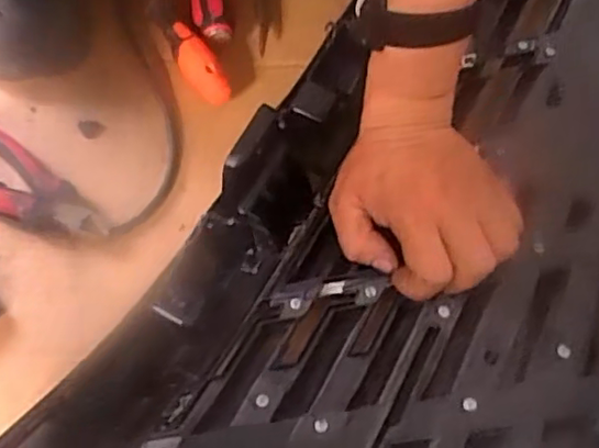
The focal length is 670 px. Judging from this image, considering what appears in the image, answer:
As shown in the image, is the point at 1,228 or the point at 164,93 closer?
the point at 1,228

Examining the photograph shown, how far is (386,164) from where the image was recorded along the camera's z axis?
428 millimetres

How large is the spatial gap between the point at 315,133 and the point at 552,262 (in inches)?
7.54

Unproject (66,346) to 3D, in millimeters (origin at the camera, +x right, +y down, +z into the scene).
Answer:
(-159, 84, 445)

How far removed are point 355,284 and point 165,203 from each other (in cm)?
15.5

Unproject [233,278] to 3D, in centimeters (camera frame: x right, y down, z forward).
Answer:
(-4.5, 3.7, 45.3)

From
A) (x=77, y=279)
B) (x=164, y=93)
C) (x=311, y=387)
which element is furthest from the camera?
(x=164, y=93)

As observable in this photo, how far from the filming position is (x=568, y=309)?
41.8cm

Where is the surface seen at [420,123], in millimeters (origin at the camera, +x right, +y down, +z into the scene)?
(77, -65, 443)

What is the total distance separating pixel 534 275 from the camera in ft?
1.417

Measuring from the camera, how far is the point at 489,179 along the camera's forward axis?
437 mm

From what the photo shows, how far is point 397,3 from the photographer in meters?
0.409

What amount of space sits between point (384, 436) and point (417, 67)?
0.226 m

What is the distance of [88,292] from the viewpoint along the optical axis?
46.0cm

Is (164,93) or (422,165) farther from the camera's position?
(164,93)

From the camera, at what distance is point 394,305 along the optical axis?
419 millimetres

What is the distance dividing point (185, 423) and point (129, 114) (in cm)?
24.9

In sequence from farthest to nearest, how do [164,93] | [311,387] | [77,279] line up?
[164,93], [77,279], [311,387]

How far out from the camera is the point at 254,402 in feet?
1.265

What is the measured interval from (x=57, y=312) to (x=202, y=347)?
11.0cm

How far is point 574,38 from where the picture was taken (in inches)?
22.70

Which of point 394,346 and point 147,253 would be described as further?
point 147,253

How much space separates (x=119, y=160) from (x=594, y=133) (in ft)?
1.172
